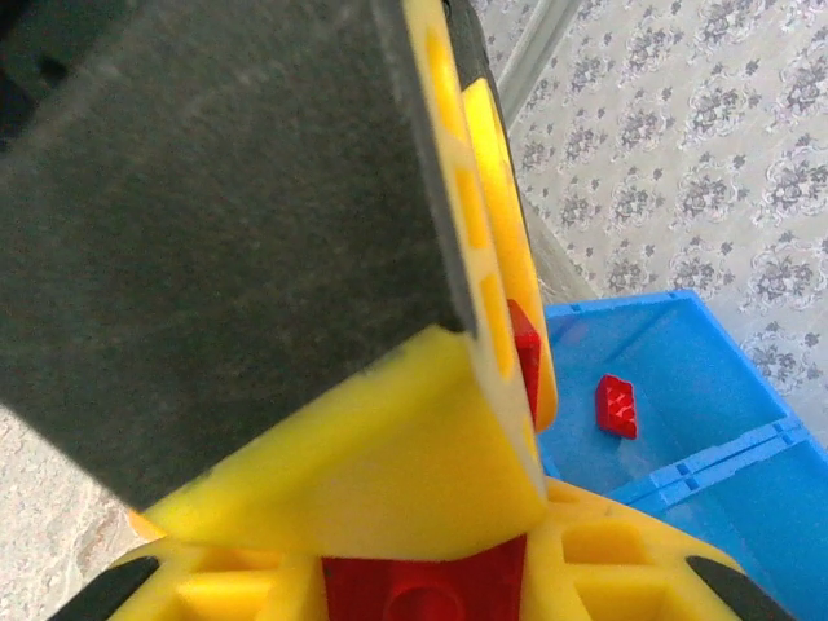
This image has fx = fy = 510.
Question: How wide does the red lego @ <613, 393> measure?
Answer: 0.04 m

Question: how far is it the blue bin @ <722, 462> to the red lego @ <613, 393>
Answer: 0.14 m

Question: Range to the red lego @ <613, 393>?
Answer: 0.50 m

